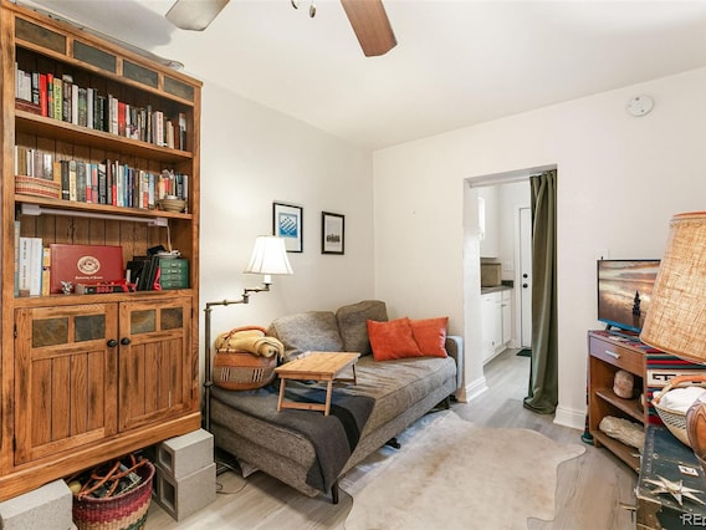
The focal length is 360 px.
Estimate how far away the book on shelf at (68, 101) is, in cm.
172.7
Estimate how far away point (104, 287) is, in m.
1.817
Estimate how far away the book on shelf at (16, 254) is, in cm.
159.4
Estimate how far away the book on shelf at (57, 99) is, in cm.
169.1
